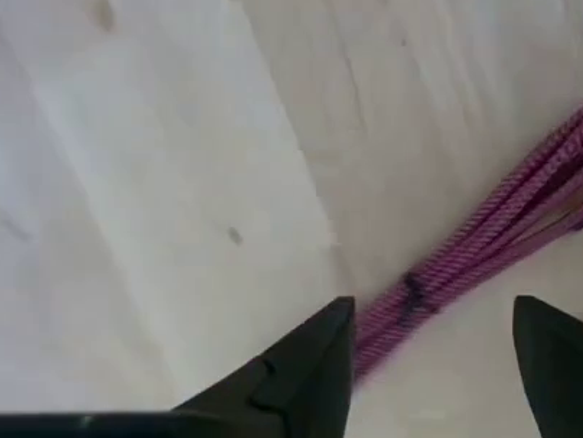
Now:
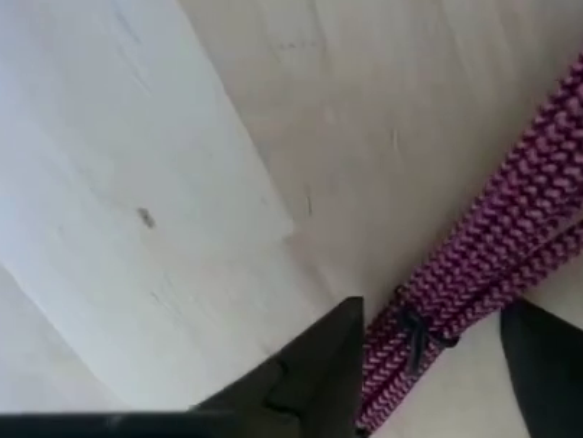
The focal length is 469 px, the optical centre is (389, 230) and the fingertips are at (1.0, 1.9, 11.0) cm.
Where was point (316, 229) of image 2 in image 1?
[351, 239]
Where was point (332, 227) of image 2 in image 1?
[360, 238]
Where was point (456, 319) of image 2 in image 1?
[442, 294]
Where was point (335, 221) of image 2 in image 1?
[362, 234]
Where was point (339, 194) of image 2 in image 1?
[367, 217]
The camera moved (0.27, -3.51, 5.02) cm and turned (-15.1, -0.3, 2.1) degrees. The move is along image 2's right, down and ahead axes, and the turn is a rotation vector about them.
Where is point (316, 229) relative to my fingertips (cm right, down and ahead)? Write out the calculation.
Same point in image 1: (351, 239)
Lens distortion: small
Without the rotation = (351, 239) rotated by (15.1, 0.3, -2.1) degrees = (350, 115)
Disparity in y = 115 - 229 = -114 px
Pixels from centre = 115 - 230 = -115 px
Depth = (focal length * move down - pixels from centre * move ahead) / disparity = (469 * (-3.51) - (-115) * 5.02) / (-114) = (-1646.19 - (-577.3)) / (-114) = -1068.89 / (-114) = 9.4 cm
Right of the camera = (x - centre x) * depth / focal length = (316 - 389) * 9.4 / 469 = -1.5 cm
Down from the camera = (y - centre y) * depth / focal length = (229 - 230) * 9.4 / 469 = 0.0 cm
Offset = (right, down, depth) - fingertips = (-1.5, 0.0, 9.4) - (1.0, 1.9, 11.0) = (-2.5, -1.9, -1.6) cm
Would the fingertips close on that exact spot? no
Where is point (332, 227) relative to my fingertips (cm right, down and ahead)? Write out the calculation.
Same point in image 1: (360, 238)
Lens distortion: small
Without the rotation = (360, 238) rotated by (15.1, 0.3, -2.1) degrees = (360, 113)
Disparity in y = 113 - 227 = -114 px
Pixels from centre = 113 - 230 = -117 px
Depth = (focal length * move down - pixels from centre * move ahead) / disparity = (469 * (-3.51) - (-117) * 5.02) / (-114) = (-1646.19 - (-587.34)) / (-114) = -1058.85 / (-114) = 9.3 cm
Right of the camera = (x - centre x) * depth / focal length = (332 - 389) * 9.3 / 469 = -1.1 cm
Down from the camera = (y - centre y) * depth / focal length = (227 - 230) * 9.3 / 469 = -0.1 cm
Offset = (right, down, depth) - fingertips = (-1.1, -0.1, 9.3) - (1.0, 1.9, 11.0) = (-2.1, -2.0, -1.7) cm
Would the fingertips close on that exact spot? no
